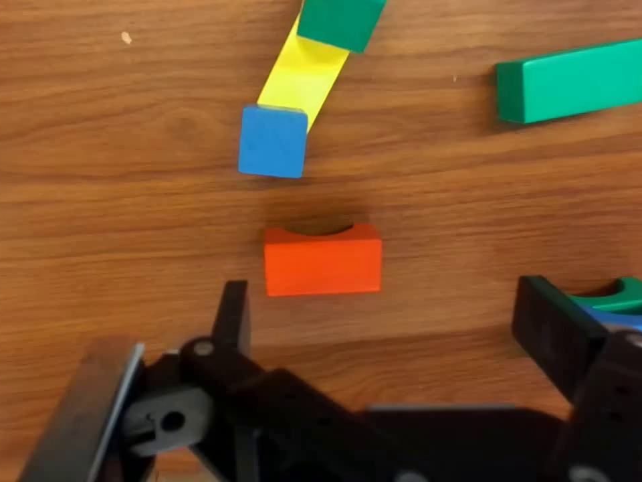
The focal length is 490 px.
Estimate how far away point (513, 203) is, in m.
0.272
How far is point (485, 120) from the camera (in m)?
0.258
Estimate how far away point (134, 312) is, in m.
0.286
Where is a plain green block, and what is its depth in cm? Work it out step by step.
Location: (570, 82)
Edges: (570, 50), (581, 112)
Size in the image = sqrt((581 - 570)**2 + (112 - 50)**2) = 63 px
Real size ~ 2.9 cm
Distance from the camera = focal length * real size / size in the image = 490 * 2.9 / 63 = 22.6 cm
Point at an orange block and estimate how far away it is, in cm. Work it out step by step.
Location: (317, 265)
Edges: (264, 262), (381, 257)
Size in the image = sqrt((381 - 264)**2 + (262 - 257)**2) = 117 px
Real size ~ 5.7 cm
Distance from the camera = focal length * real size / size in the image = 490 * 5.7 / 117 = 23.9 cm
